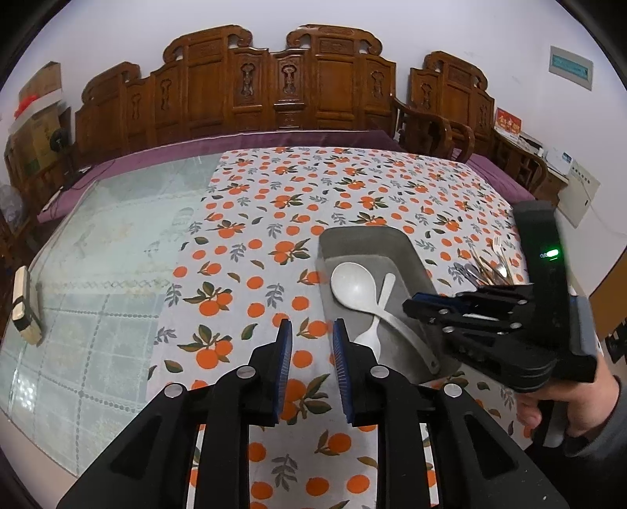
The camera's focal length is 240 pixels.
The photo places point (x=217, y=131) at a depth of 108cm.
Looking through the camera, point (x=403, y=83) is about 105cm away.
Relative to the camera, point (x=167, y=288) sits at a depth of 29cm.
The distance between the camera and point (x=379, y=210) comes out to 44cm.
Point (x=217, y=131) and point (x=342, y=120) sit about 68cm from each other.
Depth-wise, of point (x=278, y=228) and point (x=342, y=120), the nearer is point (x=278, y=228).
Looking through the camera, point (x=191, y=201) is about 44cm away.
